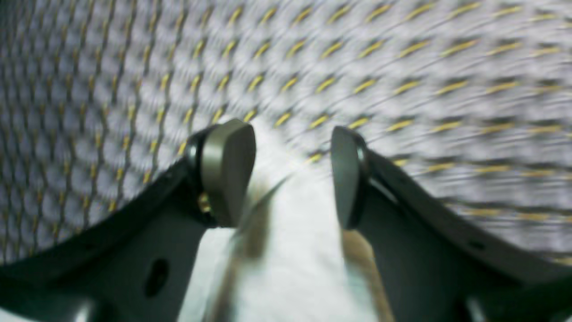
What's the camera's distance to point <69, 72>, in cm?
23.1 cm
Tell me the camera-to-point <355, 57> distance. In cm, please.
17.3 cm
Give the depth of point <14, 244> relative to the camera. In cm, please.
22.1 cm
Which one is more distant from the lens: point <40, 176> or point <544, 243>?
point <40, 176>
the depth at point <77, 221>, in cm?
21.1 cm
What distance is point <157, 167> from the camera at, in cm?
20.1 cm
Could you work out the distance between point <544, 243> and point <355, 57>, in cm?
16.2 cm
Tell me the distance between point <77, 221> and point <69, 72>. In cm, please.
14.0 cm
